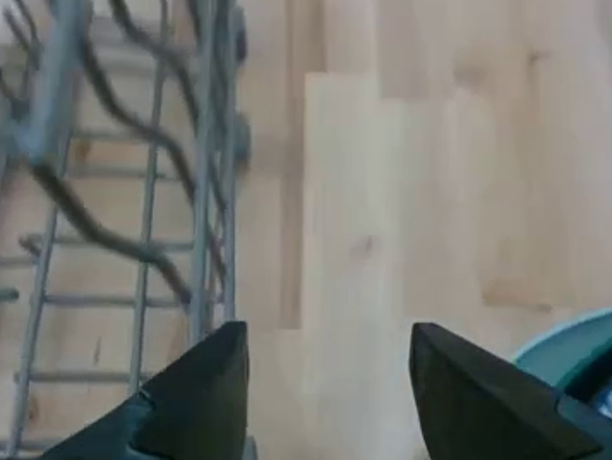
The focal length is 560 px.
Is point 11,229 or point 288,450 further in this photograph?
point 11,229

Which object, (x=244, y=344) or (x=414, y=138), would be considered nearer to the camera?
(x=244, y=344)

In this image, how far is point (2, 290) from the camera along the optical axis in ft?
0.911

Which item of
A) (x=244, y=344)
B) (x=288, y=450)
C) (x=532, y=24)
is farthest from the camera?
(x=532, y=24)

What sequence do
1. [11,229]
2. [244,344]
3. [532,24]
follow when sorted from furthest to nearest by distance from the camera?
[532,24], [11,229], [244,344]

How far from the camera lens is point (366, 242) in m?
0.291

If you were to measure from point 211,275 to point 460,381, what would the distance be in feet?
0.700

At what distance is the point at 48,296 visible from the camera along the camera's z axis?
0.278 meters

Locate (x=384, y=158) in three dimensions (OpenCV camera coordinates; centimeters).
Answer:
(4.3, -3.9, 31.1)

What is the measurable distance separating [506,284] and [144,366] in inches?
7.21

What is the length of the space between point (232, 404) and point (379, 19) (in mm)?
317

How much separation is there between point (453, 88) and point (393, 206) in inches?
3.40

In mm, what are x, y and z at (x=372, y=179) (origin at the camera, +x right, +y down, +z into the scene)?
(36, -27, 306)

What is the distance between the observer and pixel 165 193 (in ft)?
0.995

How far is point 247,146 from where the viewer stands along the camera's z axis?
31.4cm

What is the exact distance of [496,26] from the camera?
349mm

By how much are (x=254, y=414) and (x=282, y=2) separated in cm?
25.4

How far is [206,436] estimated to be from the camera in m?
0.069

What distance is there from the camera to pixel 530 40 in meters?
0.344

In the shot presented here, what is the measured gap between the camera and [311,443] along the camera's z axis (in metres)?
0.250

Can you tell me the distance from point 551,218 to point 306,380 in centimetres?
15.3

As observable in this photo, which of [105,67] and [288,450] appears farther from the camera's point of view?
[105,67]

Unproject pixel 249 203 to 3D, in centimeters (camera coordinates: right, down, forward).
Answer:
(-3.1, -1.4, 30.1)
